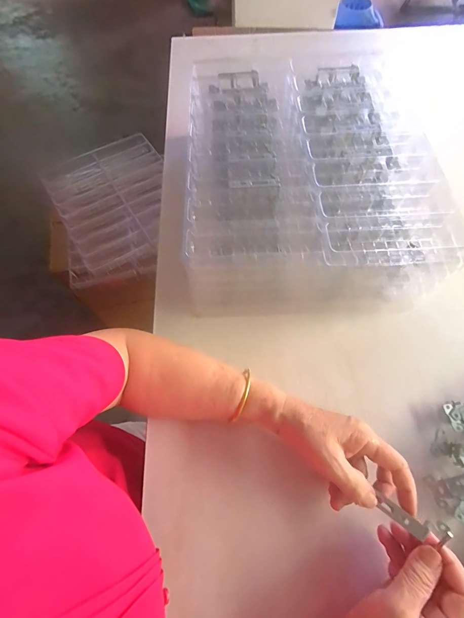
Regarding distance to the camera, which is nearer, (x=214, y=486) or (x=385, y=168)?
(x=214, y=486)

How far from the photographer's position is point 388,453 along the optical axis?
298mm

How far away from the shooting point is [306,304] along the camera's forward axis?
1.447ft

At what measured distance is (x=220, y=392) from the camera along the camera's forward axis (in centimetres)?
34.3

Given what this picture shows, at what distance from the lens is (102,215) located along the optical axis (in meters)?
0.852

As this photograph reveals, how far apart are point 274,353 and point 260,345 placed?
0.023m

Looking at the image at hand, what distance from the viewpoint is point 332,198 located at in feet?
1.348

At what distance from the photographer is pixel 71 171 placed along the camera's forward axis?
916 millimetres

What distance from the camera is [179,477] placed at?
1.200 feet

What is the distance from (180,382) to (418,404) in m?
0.312

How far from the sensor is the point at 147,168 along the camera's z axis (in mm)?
921

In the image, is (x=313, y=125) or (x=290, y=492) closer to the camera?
(x=290, y=492)

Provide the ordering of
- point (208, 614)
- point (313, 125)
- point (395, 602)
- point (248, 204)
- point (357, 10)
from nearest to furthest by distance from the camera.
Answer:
point (395, 602)
point (208, 614)
point (248, 204)
point (313, 125)
point (357, 10)

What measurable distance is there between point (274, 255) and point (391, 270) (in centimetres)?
15.8

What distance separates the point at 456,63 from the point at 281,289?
0.998 m

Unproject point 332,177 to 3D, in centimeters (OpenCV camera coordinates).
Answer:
(14.6, -19.1, 43.3)

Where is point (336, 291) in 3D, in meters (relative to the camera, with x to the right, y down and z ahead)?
(0.149, -0.025, 0.427)

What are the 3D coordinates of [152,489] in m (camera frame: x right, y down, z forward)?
(-0.095, 0.216, 0.357)

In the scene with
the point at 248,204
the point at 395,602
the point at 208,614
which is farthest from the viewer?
the point at 248,204

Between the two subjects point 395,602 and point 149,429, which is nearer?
point 395,602

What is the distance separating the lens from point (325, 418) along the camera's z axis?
31.9 centimetres

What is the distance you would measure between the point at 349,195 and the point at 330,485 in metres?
0.373

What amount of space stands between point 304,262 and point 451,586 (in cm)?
34.1
